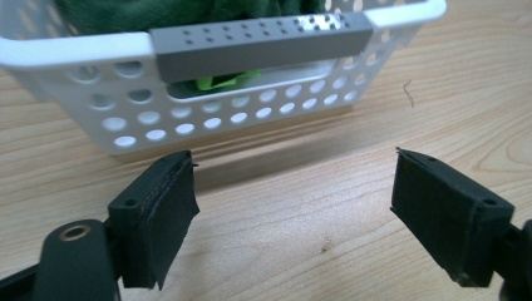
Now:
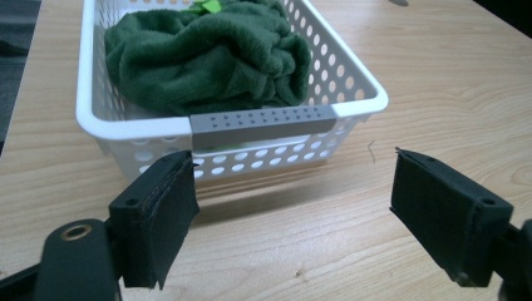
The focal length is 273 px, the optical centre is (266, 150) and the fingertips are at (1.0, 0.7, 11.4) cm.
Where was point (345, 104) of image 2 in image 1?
[385, 11]
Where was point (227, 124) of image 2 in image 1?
[209, 40]
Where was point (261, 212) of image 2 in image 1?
[273, 174]
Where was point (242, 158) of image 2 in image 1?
[243, 104]
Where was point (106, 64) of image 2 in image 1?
out of view
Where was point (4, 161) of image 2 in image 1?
out of view
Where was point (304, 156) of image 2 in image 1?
[324, 99]
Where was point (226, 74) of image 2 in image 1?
out of view
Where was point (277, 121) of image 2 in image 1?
[286, 34]
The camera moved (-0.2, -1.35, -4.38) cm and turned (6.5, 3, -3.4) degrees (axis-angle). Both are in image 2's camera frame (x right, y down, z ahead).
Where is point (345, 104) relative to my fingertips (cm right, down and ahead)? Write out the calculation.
Same point in image 1: (385, 11)
Lens distortion: small
Without the rotation = (385, 11) rotated by (-6.5, -3, 3.4) degrees = (370, 57)
Shift in y = 57 − 104 = -47 px
Pixels from centre = 57 − 150 = -93 px
Depth = (focal length × move down − pixels from centre × move ahead) ÷ shift = (273 × (-1.35) − (-93) × (-4.38)) ÷ (-47) = (-368.55 − 407.34) ÷ (-47) = -775.89 ÷ (-47) = 16.5 cm
Right of the camera = (x − centre x) × depth ÷ focal length = (345 − 266) × 16.5 ÷ 273 = 4.8 cm
Down from the camera = (y − centre y) × depth ÷ focal length = (104 − 150) × 16.5 ÷ 273 = -2.8 cm
From the fingertips = (right, down, depth) − fingertips = (4.8, -2.8, 16.5) − (1.0, 0.7, 11.4) = (3.8, -3.5, 5.1) cm
Is that point where the fingertips would close? no
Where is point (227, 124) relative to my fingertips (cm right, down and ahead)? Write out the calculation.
Same point in image 1: (209, 40)
Lens distortion: small
Without the rotation = (209, 40) rotated by (-6.5, -3, 3.4) degrees = (202, 70)
Shift in y = 70 − 124 = -54 px
Pixels from centre = 70 − 150 = -80 px
Depth = (focal length × move down − pixels from centre × move ahead) ÷ shift = (273 × (-1.35) − (-80) × (-4.38)) ÷ (-54) = (-368.55 − 350.4) ÷ (-54) = -718.95 ÷ (-54) = 13.3 cm
Right of the camera = (x − centre x) × depth ÷ focal length = (227 − 266) × 13.3 ÷ 273 = -1.9 cm
Down from the camera = (y − centre y) × depth ÷ focal length = (124 − 150) × 13.3 ÷ 273 = -1.3 cm
From the fingertips = (right, down, depth) − fingertips = (-1.9, -1.3, 13.3) − (1.0, 0.7, 11.4) = (-2.9, -2.0, 1.9) cm
Is that point where the fingertips would close? no
